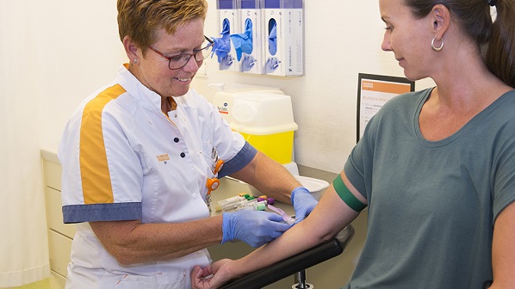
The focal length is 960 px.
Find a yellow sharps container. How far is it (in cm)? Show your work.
Location: (265, 123)
Edge pixels: (240, 94), (292, 160)
Span in the image = √((292 - 240)² + (160 - 94)²) = 84 px
Physical span ≈ 21.0 cm
Distance = focal length · physical span / span in the image = 960 · 21.0 / 84 = 240.0 cm
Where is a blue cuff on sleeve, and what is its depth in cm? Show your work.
Location: (102, 212)
Edge pixels: (64, 214), (141, 210)
Span in the image = √((141 - 64)² + (214 - 210)²) = 77 px
Physical span ≈ 14.3 cm
Distance = focal length · physical span / span in the image = 960 · 14.3 / 77 = 178.3 cm
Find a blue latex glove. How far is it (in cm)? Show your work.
Location: (252, 227)
Edge pixels: (221, 227), (289, 227)
Span in the image = 289 - 221 = 68 px
Physical span ≈ 13.1 cm
Distance = focal length · physical span / span in the image = 960 · 13.1 / 68 = 184.9 cm
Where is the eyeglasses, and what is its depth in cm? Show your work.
Location: (187, 57)
Edge pixels: (150, 49), (211, 51)
Span in the image = √((211 - 150)² + (51 - 49)²) = 61 px
Physical span ≈ 11.9 cm
Distance = focal length · physical span / span in the image = 960 · 11.9 / 61 = 187.3 cm
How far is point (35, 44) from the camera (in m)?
2.52
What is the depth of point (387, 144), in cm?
171.4
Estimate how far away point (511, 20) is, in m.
1.58
